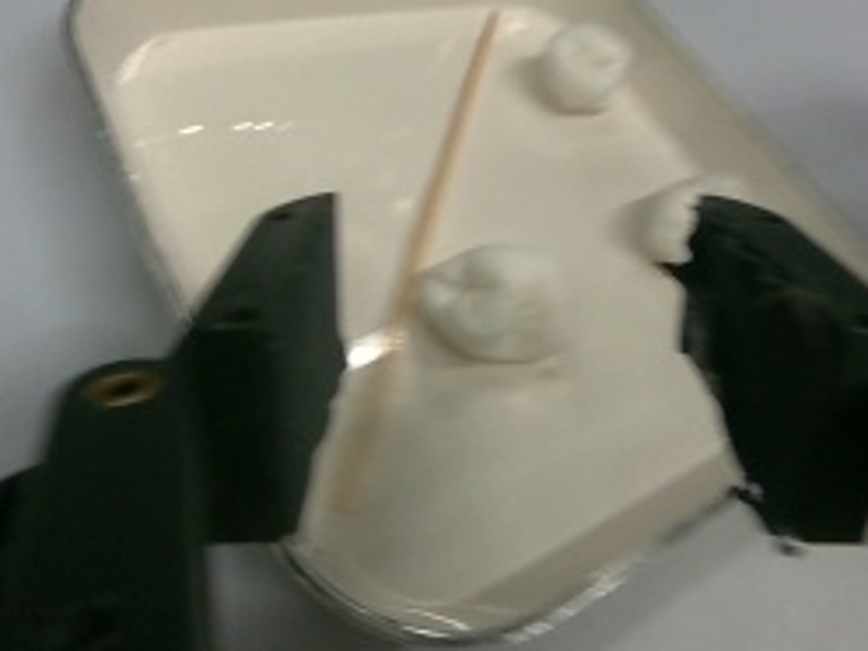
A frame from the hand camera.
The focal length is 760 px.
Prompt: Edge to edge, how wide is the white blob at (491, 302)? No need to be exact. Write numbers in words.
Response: Three centimetres.

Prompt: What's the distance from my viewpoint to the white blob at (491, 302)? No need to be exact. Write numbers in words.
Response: Fourteen centimetres.

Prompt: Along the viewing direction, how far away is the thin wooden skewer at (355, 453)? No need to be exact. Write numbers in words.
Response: Thirteen centimetres.

